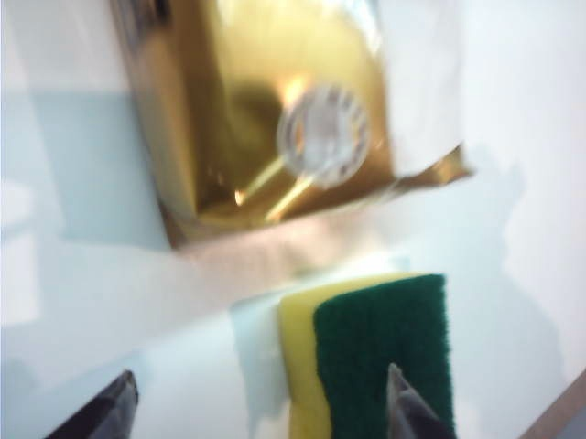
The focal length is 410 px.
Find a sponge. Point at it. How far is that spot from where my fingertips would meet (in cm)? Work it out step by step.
Where the fingertips would meet: pixel (260, 387), depth ≈ 9.5 cm
Sponge: pixel (344, 329), depth ≈ 15.1 cm
Ahead = object depth - fingertip depth = 15.1 - 9.5 = 5.6 cm
Right of the fingertips ≈ 2.5 cm
Down from the fingertips ≈ 0.2 cm
Total distance = sqrt(ahead^2 + right^2 + down^2) = sqrt(5.6^2 + 2.5^2 + 0.2^2) = 6.1 cm
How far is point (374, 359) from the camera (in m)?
0.158
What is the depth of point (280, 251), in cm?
16.8
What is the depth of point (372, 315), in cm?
15.8
